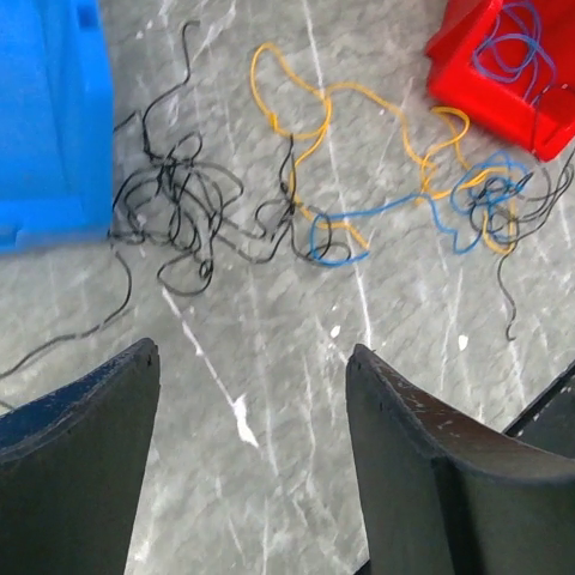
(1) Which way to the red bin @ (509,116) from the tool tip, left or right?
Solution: right
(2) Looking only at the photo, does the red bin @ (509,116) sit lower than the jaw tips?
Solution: no
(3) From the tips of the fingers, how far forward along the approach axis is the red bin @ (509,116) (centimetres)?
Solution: 26.7
